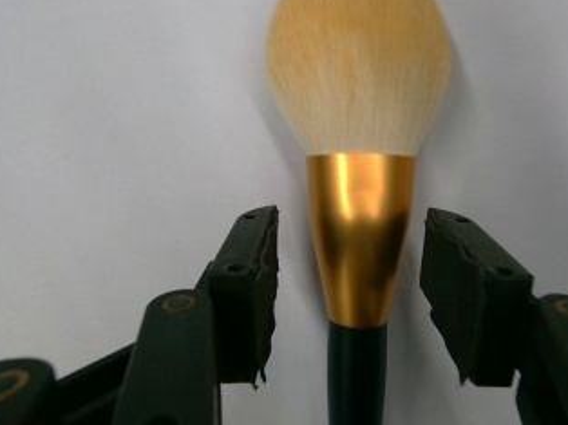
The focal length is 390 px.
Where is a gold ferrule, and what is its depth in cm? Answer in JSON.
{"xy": [359, 183], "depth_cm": 8.3}
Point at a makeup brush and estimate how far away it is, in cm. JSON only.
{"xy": [359, 53], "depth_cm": 7.3}
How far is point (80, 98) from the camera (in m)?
0.12
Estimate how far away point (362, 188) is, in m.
0.08
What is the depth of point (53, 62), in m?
0.12
